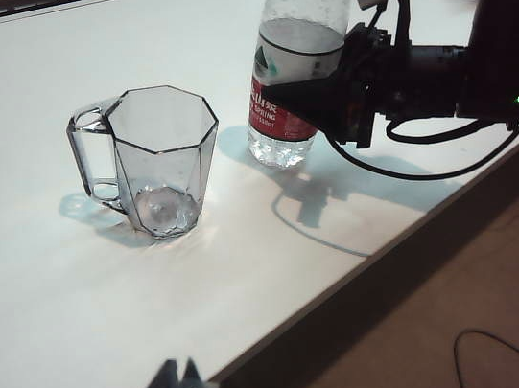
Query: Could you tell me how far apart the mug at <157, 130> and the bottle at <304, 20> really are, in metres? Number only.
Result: 0.142
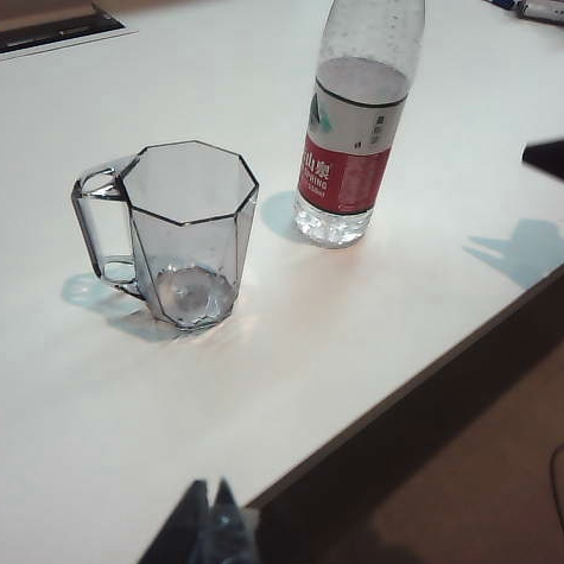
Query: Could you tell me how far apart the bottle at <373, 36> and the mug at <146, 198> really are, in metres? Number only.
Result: 0.168
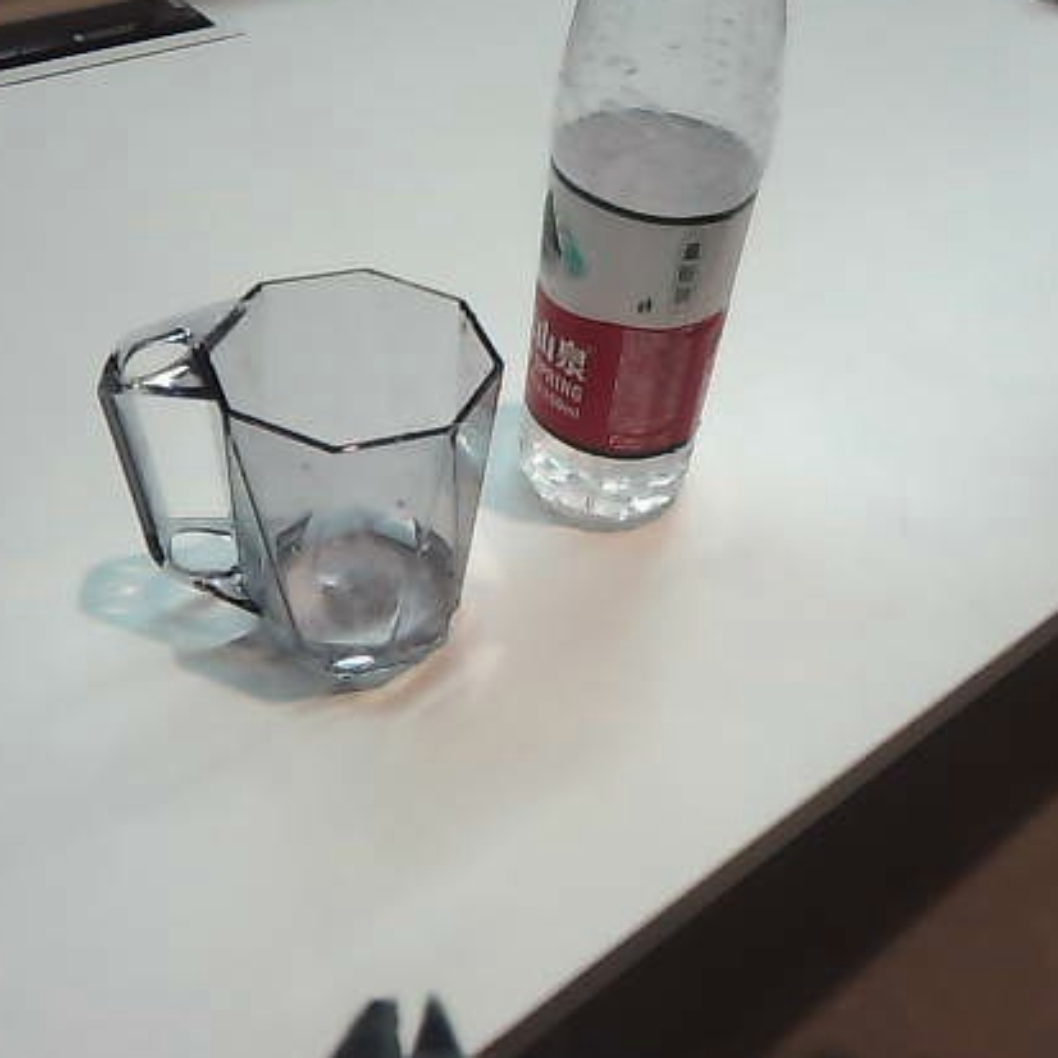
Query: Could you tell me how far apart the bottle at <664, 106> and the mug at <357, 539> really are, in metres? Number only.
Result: 0.144
